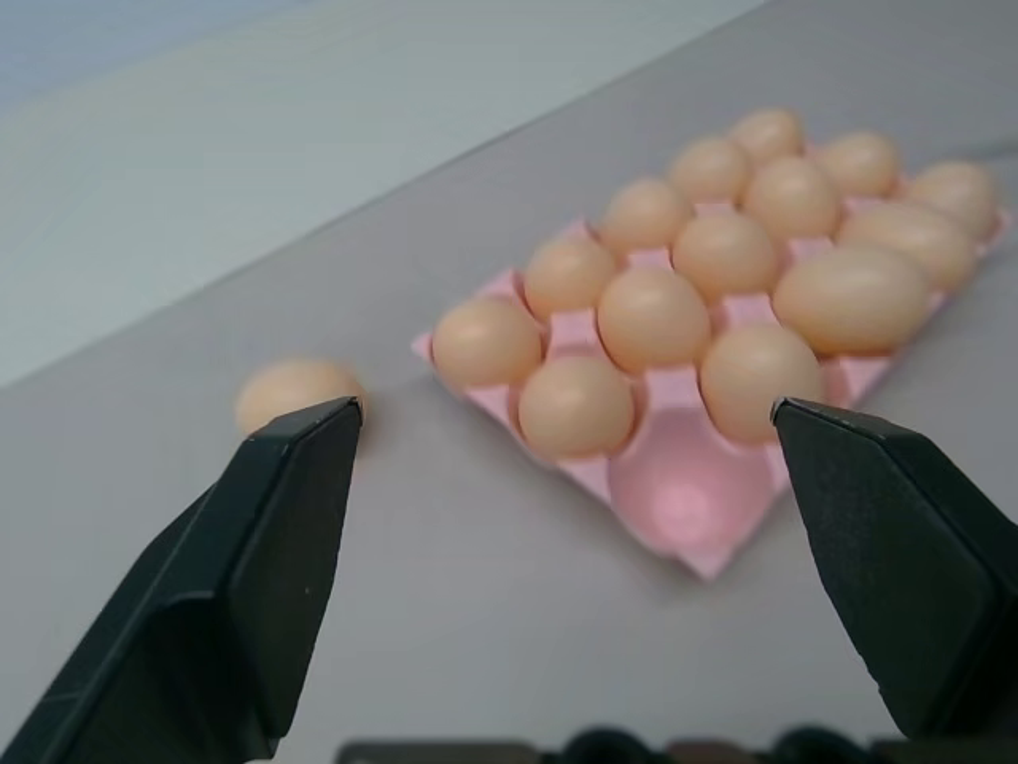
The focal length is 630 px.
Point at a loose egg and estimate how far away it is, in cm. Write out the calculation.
Position in the image: (295, 393)
Edge pixels: (236, 398), (363, 386)
Size in the image = √((363 − 236)² + (398 − 386)²) = 128 px
Physical size ≈ 4.4 cm
Distance from the camera = focal length × physical size ÷ size in the image = 630 × 4.4 ÷ 128 = 21.7 cm
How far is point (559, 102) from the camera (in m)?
0.430
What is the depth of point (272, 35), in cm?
56.8
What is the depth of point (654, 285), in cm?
21.8
